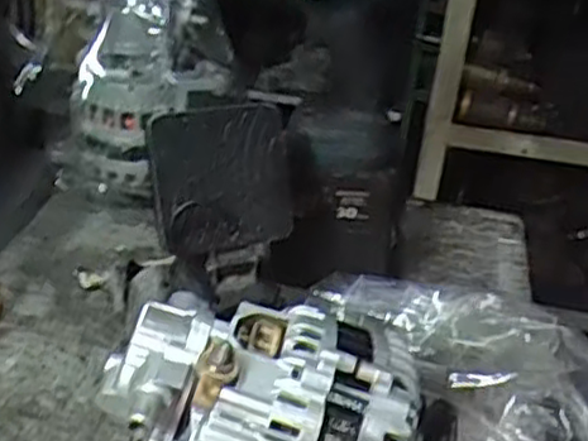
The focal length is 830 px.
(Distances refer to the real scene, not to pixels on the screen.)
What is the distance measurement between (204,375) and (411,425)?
129 mm

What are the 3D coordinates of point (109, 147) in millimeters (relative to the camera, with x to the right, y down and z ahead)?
(-184, -73, 822)

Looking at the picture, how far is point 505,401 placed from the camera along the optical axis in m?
0.675

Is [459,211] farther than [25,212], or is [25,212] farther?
[459,211]

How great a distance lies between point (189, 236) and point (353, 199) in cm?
18.6

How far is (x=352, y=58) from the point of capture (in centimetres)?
79.2

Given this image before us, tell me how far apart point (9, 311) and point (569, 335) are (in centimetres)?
47.4

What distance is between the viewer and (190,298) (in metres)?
0.576

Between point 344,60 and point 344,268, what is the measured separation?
20.0cm

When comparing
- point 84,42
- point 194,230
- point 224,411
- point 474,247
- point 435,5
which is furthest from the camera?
point 435,5

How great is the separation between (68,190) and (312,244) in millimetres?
291

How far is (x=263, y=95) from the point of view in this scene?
165.1cm

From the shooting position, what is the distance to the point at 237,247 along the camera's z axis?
2.066 feet

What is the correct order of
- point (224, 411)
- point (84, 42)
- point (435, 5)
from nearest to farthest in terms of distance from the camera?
point (224, 411), point (84, 42), point (435, 5)

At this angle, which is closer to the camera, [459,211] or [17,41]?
[17,41]

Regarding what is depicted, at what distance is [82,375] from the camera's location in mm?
676

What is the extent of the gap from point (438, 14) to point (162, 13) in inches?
31.33

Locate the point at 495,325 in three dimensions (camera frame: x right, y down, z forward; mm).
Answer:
(162, 85, 689)

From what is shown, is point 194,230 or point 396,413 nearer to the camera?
point 396,413

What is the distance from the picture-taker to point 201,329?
0.521 meters

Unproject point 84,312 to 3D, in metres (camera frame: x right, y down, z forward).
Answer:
(-0.190, 0.084, 0.745)

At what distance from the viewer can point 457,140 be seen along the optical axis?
1.426 m

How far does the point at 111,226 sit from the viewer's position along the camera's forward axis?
2.892 feet
